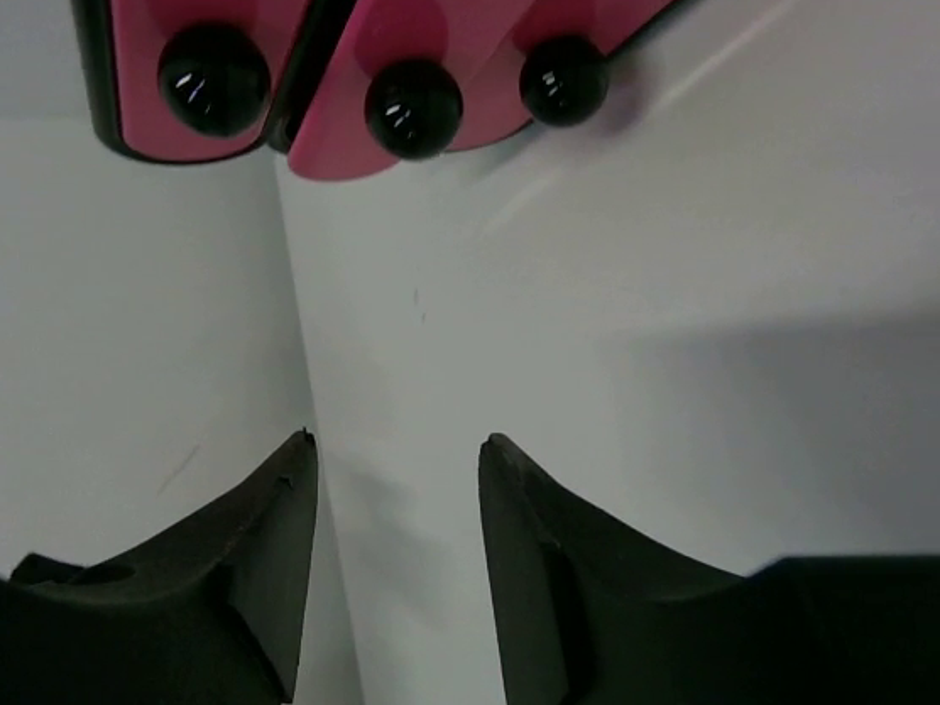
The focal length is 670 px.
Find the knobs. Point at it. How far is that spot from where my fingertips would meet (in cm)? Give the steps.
Where the fingertips would meet: pixel (398, 444), depth ≈ 14.9 cm
Knobs: pixel (415, 109), depth ≈ 19.7 cm
Ahead = object depth − fingertip depth = 19.7 − 14.9 = 4.8 cm
Right of the fingertips ≈ 0.4 cm
Down from the fingertips ≈ -9.2 cm
Total distance = √(ahead² + right² + down²) = √(4.8² + 0.4² + (-9.2)²) = 10.4 cm
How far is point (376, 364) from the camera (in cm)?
55.8
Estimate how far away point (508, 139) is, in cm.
32.5
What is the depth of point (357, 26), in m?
0.179
